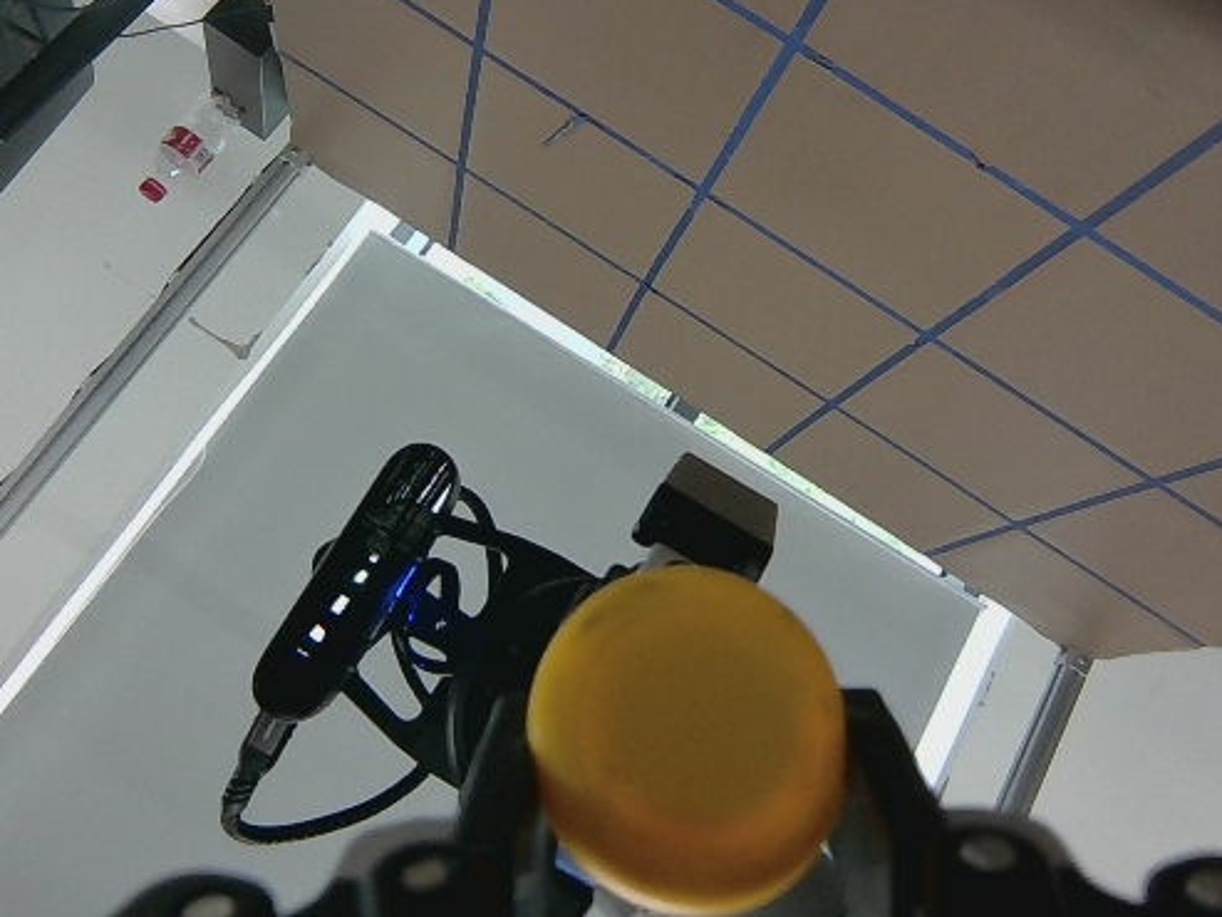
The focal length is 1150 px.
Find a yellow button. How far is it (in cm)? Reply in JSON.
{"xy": [685, 702], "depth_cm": 14.3}
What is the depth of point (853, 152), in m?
0.868
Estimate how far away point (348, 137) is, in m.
1.307
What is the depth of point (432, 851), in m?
0.114
